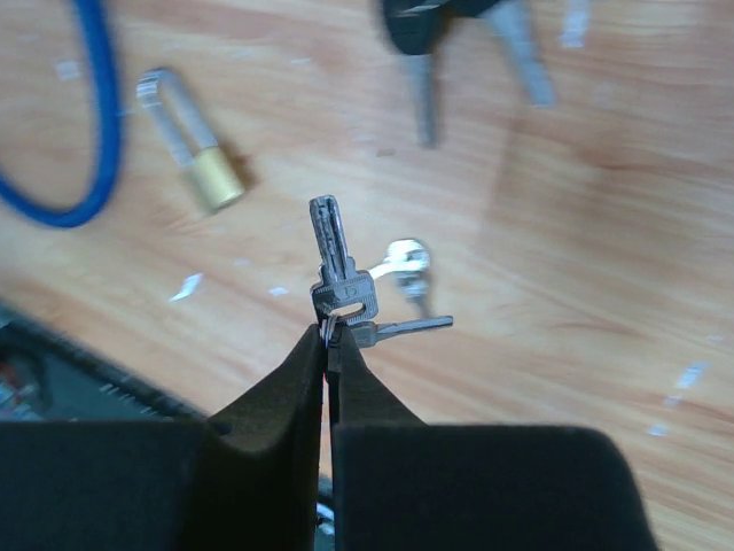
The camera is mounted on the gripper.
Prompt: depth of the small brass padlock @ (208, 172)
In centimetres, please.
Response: Roughly 23.9 cm.

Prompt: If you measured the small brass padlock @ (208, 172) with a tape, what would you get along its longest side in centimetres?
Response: Roughly 7.6 cm.

